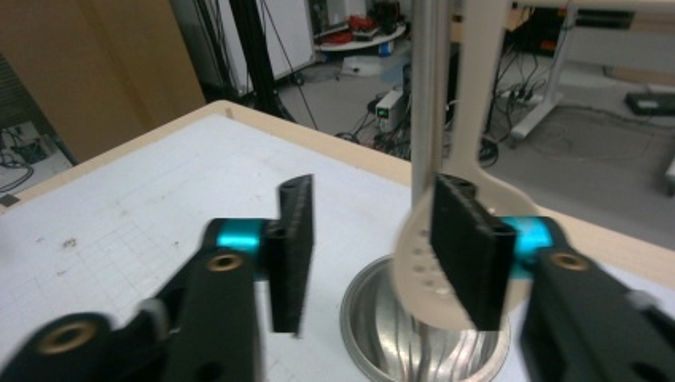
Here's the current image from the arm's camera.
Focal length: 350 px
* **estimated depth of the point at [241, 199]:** 0.5 meters
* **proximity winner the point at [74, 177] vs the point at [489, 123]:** the point at [74, 177]
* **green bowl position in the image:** not found
